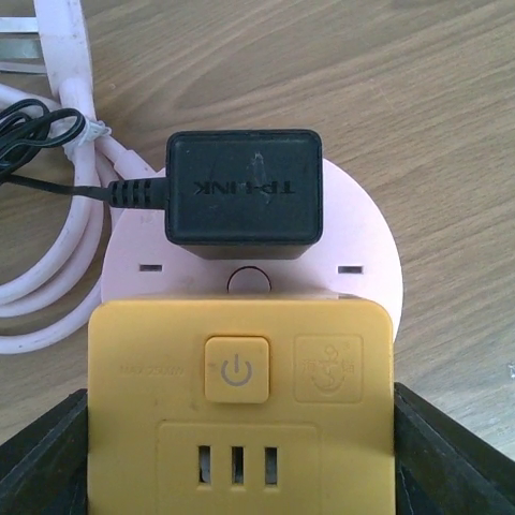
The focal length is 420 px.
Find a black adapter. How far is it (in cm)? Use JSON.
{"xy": [244, 193], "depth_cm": 9.2}
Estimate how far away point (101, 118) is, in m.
0.18
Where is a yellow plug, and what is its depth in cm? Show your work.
Location: (238, 370)
Edge pixels: (89, 406), (393, 406)
Apparent size = 393 - 89 = 304 px
True size ≈ 5.7 cm
Distance = focal length * true size / apparent size = 420 * 5.7 / 304 = 7.9 cm
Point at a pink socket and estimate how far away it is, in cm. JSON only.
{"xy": [362, 252], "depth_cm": 13.7}
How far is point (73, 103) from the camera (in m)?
0.15
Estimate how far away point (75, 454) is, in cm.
7.7
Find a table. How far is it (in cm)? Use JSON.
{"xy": [474, 107], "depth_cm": 16.7}
